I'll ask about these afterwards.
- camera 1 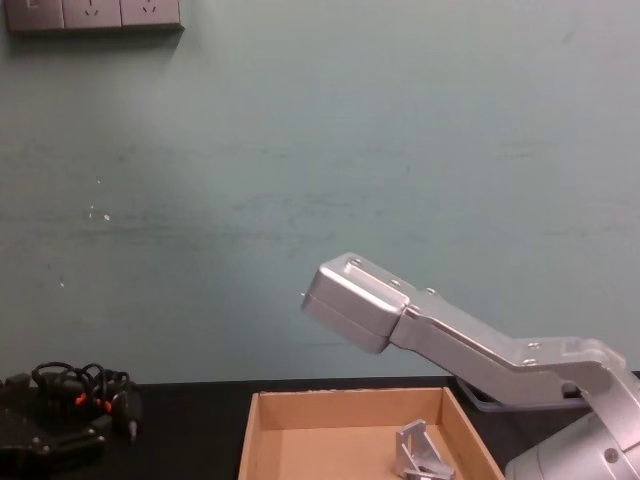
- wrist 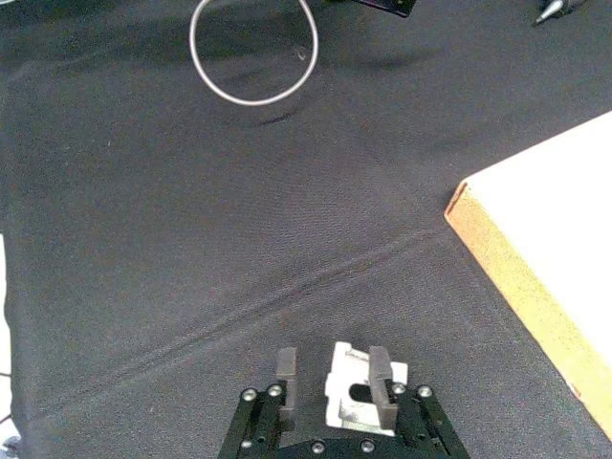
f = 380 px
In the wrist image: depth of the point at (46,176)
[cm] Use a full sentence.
Seen from the camera, the point at (46,176) lies at a depth of 26.4 centimeters.
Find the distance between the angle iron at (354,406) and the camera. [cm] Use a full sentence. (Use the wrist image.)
The estimated depth of the angle iron at (354,406) from the camera is 18.5 centimeters.
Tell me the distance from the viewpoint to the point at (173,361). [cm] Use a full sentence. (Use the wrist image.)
The depth of the point at (173,361) is 20.7 centimeters.
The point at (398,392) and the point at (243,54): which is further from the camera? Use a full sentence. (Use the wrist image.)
Seen from the camera, of the point at (398,392) and the point at (243,54) the further one is the point at (243,54).
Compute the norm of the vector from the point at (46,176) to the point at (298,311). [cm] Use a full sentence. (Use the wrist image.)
In the real scene, the point at (46,176) and the point at (298,311) are separated by 20.3 centimeters, point to point.
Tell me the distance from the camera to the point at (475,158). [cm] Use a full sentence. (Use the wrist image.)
By my estimate, the point at (475,158) is 26.5 centimeters from the camera.
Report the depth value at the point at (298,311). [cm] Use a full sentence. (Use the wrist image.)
The distance from the camera to the point at (298,311) is 21.8 centimeters.
